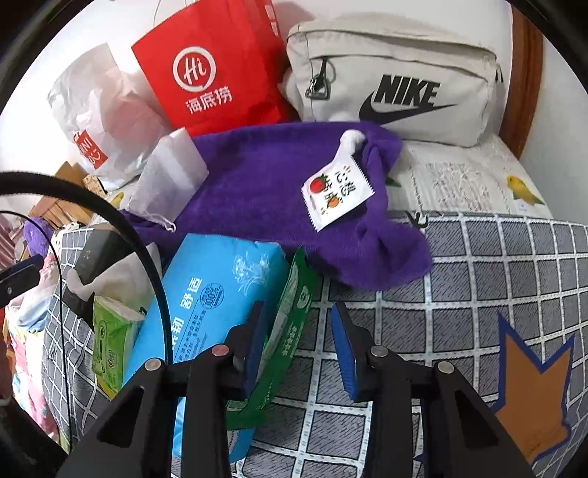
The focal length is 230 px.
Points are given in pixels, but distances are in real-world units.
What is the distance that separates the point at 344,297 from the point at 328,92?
0.253 m

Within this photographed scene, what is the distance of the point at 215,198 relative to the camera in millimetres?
267

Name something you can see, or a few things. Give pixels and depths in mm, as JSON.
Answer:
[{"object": "blue tissue pack", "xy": [217, 294], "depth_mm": 126}, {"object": "purple towel", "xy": [265, 191], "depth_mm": 255}, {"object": "green packet", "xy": [294, 316], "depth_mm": 149}]

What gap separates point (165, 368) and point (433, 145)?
368mm

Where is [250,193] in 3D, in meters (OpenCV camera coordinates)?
(-0.059, -0.067, 0.259)

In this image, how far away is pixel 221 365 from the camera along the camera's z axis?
70mm

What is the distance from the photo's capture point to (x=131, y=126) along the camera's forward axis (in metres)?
0.296

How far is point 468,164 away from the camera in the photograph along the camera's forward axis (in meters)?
0.229

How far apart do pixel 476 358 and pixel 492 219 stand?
129 millimetres

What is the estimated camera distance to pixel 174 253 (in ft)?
0.709

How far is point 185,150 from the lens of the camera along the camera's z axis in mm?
257

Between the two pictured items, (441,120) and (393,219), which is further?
(441,120)

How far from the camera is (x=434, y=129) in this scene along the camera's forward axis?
24.2 centimetres

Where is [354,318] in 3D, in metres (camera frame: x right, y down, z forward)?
(0.041, 0.051, 0.159)

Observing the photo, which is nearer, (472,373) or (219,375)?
(219,375)

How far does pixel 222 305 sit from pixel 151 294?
124mm

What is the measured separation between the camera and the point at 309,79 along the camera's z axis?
24.7 cm

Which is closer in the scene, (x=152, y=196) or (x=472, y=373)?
(x=472, y=373)
